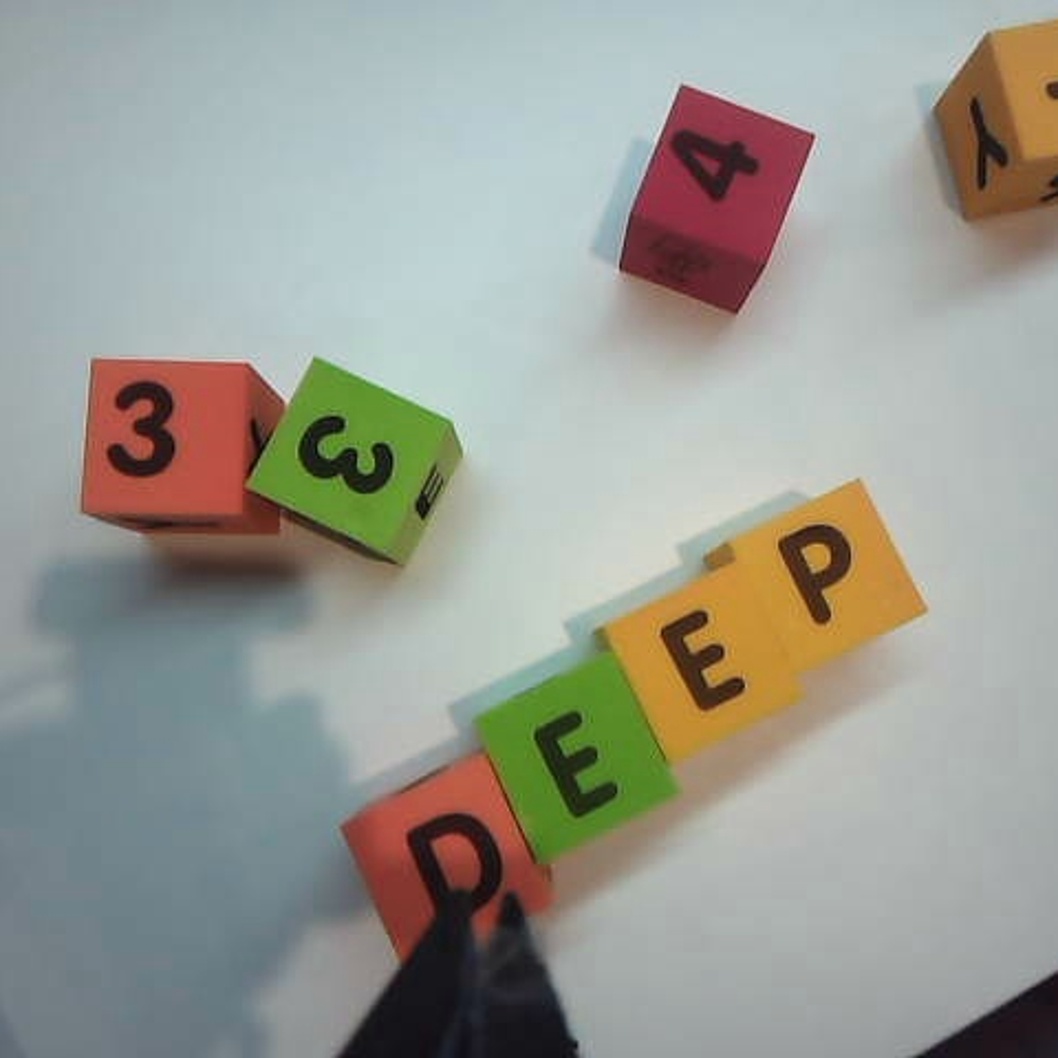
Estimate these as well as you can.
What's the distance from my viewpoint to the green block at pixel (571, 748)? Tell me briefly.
The distance from the camera to the green block at pixel (571, 748) is 32.0 cm.
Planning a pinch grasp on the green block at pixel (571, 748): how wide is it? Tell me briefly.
Side to side, the width of the green block at pixel (571, 748) is about 5.0 cm.
